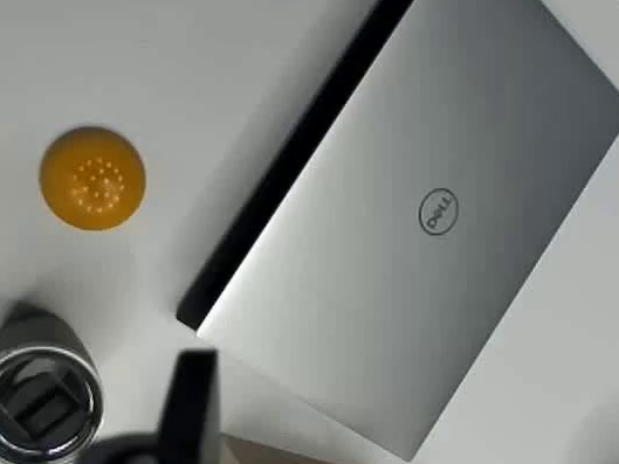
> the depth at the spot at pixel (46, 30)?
around 58.0 centimetres
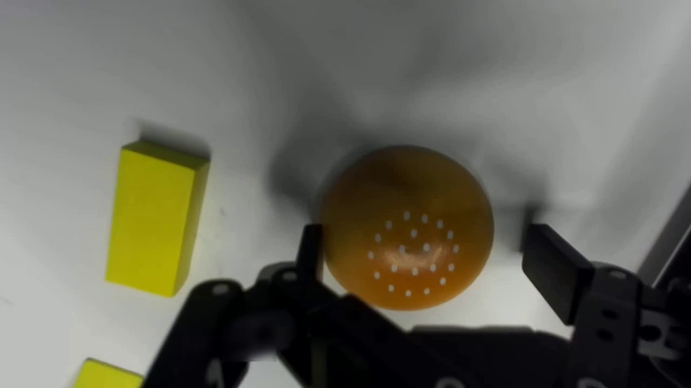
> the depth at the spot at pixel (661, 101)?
around 14.3 centimetres
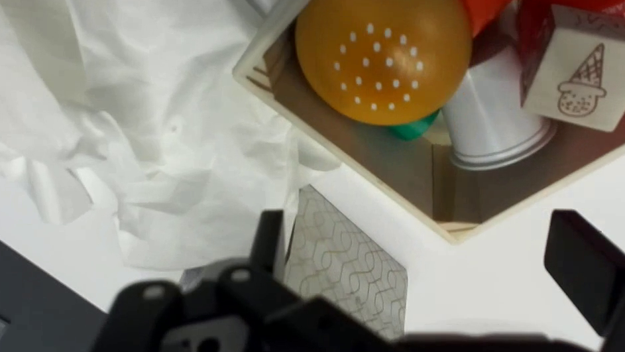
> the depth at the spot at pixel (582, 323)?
around 36.0 centimetres
